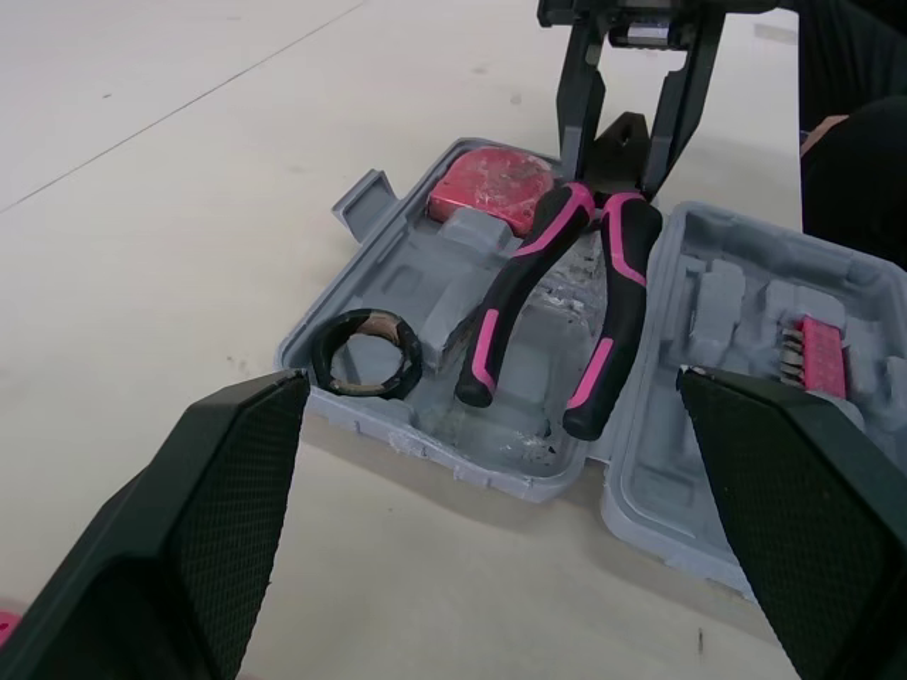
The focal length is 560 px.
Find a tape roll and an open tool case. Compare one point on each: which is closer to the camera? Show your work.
Tape roll: pixel (325, 366), depth ~ 21.2 cm
Open tool case: pixel (425, 442), depth ~ 18.6 cm
Compare the depths: 18.6 < 21.2
Closer: open tool case
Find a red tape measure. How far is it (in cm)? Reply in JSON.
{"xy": [489, 187], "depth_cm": 29.2}
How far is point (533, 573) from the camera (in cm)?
18.0
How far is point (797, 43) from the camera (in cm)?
56.5
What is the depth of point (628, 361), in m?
0.169
